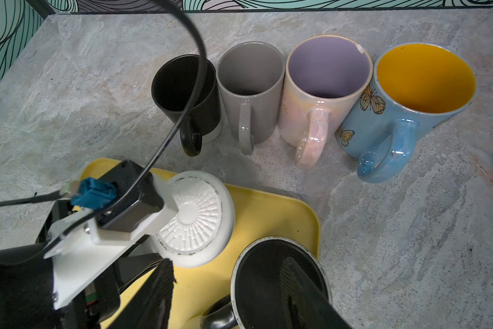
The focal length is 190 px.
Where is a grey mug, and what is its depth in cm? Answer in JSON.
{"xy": [251, 64], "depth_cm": 25.8}
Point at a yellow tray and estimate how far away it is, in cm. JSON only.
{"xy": [268, 214], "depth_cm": 26.9}
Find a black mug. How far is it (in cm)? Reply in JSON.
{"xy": [173, 82], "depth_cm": 28.3}
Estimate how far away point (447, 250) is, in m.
0.23
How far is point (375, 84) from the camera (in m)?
0.19
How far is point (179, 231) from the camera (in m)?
0.19
